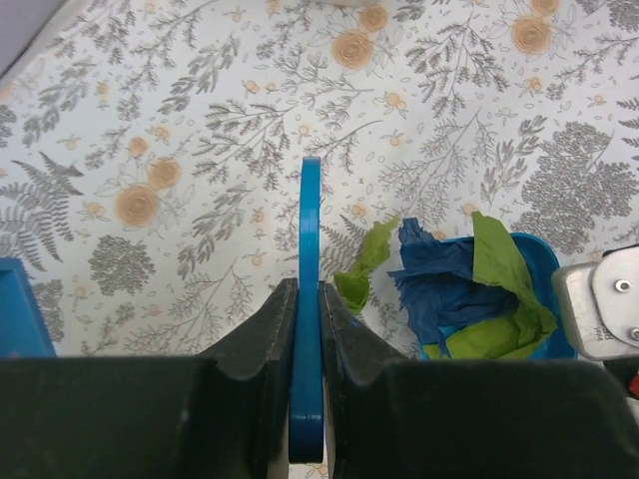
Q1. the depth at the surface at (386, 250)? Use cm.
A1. 37.1 centimetres

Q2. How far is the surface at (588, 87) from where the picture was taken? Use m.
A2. 0.389 metres

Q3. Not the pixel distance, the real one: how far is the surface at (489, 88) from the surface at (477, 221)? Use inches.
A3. 7.6 inches

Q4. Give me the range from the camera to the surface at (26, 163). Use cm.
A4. 37.9 centimetres

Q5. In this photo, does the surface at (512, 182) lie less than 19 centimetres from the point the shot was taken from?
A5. no

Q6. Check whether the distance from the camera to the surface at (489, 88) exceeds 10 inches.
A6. yes

